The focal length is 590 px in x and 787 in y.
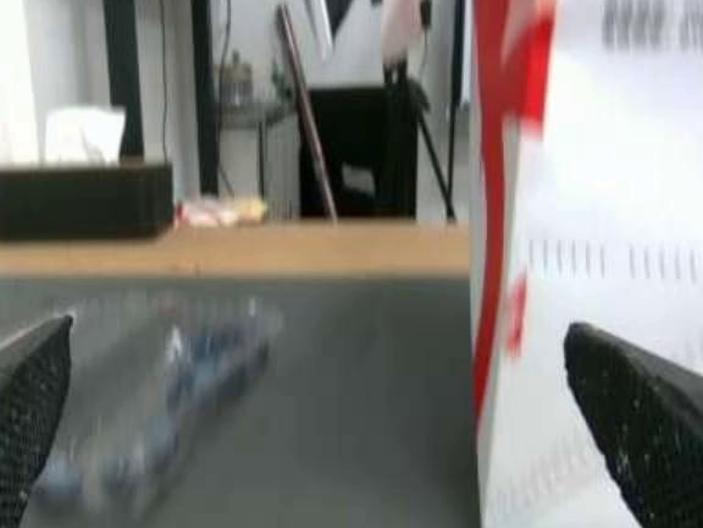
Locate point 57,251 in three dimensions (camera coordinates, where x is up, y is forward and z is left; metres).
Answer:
(0.013, 0.717, 0.374)

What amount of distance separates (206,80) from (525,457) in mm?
1333

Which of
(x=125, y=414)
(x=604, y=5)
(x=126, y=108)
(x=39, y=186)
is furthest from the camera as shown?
(x=126, y=108)

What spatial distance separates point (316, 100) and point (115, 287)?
2.202 metres

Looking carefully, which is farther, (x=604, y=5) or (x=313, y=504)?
(x=313, y=504)

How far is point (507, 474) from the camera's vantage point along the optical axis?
0.248 m

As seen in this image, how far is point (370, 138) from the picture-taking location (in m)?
2.615

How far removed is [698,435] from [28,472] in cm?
10.3

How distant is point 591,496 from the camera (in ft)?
0.798

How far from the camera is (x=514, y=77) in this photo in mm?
243

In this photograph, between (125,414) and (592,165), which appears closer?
(592,165)

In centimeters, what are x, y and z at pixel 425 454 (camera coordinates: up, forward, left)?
(-7.8, 32.8, -3.9)

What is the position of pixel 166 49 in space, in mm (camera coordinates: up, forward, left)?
(341, 1239, 393)

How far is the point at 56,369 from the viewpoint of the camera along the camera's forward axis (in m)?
0.102

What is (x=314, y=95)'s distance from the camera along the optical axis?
2.708m

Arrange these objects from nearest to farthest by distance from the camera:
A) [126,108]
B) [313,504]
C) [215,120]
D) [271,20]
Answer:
[313,504] → [126,108] → [215,120] → [271,20]

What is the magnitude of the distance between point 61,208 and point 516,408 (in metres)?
0.667

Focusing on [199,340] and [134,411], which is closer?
[134,411]

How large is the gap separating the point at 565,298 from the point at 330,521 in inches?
4.98

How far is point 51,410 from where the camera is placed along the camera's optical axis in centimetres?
10.0

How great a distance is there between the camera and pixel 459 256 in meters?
0.694

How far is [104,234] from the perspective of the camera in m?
0.744

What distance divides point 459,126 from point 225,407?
2.511 m
